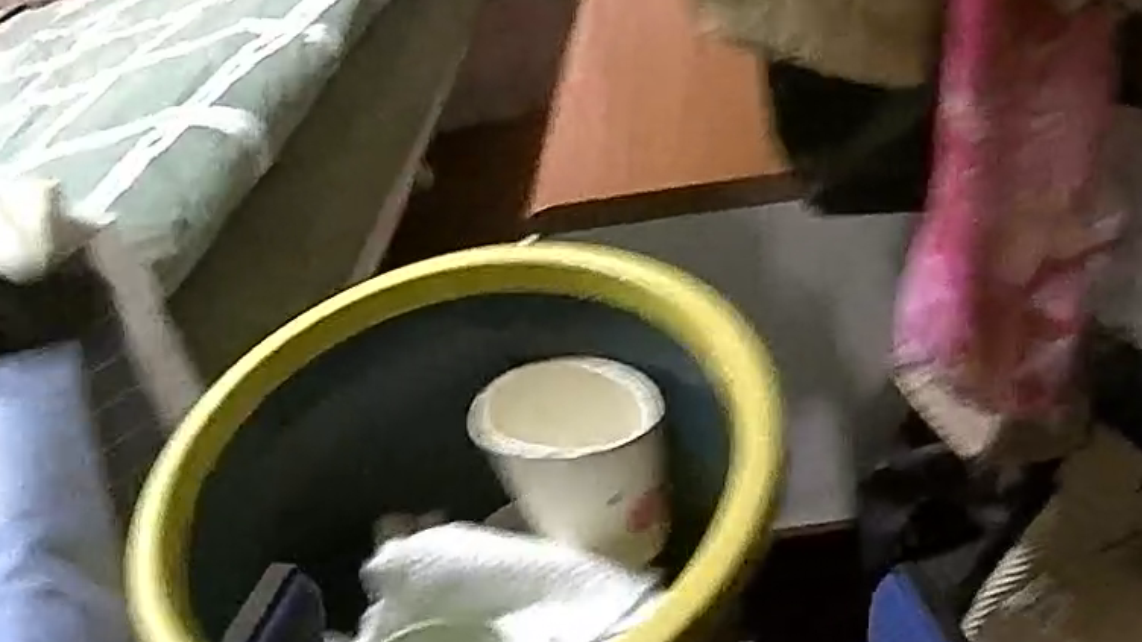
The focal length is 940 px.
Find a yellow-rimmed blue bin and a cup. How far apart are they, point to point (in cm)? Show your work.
Yellow-rimmed blue bin: at (369, 418), depth ≈ 40.1 cm
Cup: at (571, 431), depth ≈ 36.9 cm
Offset across the image ≈ 8.9 cm
Depth offset = 40.1 - 36.9 = 3.2 cm
Straight-line distance = sqrt(offset across the image^2 + depth offset^2) = sqrt(8.9^2 + 3.2^2) = 9.5 cm
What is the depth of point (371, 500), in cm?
41.2
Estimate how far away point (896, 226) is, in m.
0.629
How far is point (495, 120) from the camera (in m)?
2.377
